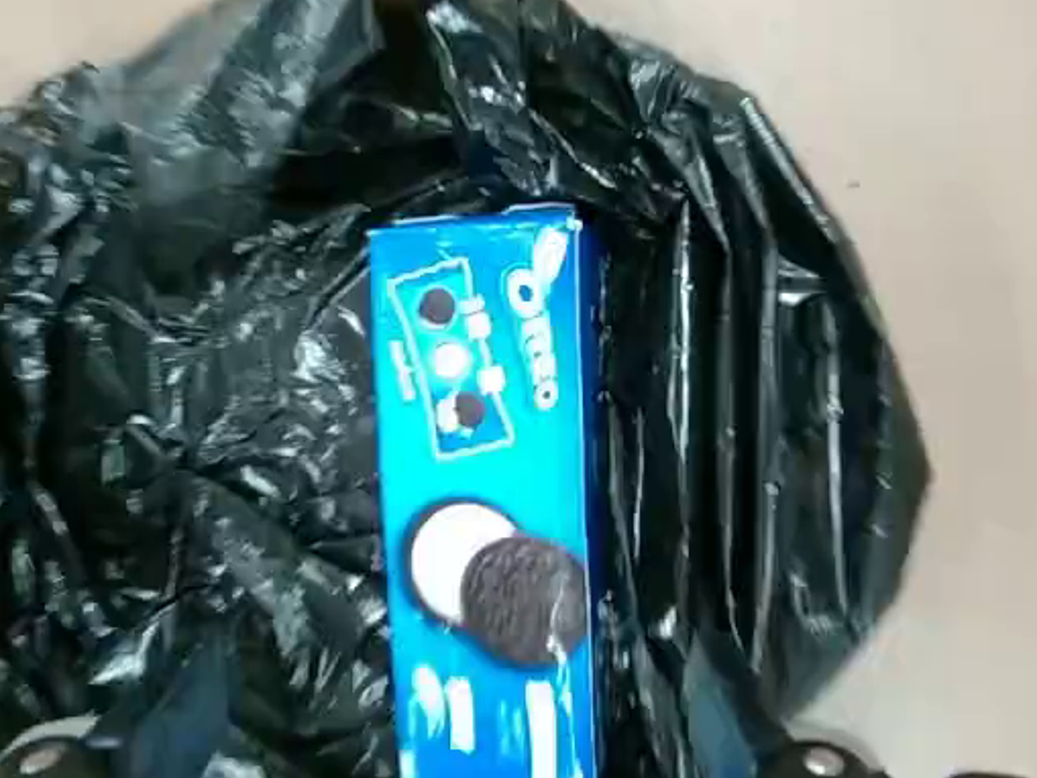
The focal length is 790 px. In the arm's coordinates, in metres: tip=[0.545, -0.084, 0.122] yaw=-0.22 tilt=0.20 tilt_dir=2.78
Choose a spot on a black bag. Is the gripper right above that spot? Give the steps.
Black bag: at (115, 406)
Where the gripper would land: (526, 540)
Error right in the image ≈ -0.174 m
Error up in the image ≈ 0.029 m
Image right, in the arm's axes = (cos(yaw), sin(yaw)) = (cos(-0.22), sin(-0.22)) = (0.976, -0.218)
Image up, in the arm's axes = (-sin(yaw), cos(yaw)) = (0.218, 0.976)
Move = error right × image right + error up × image up = -0.174 × (0.976, -0.218) + 0.029 × (0.218, 0.976) = (-0.164, 0.066) m
Target = tip + move = (0.545, -0.084) + (-0.164, 0.066) = (0.381, -0.018) m
Distance to move = √((-0.164)² + 0.066²) = 0.177 m
Lined up (within 0.02 m)? 0.177 ≥ 0.02, so no
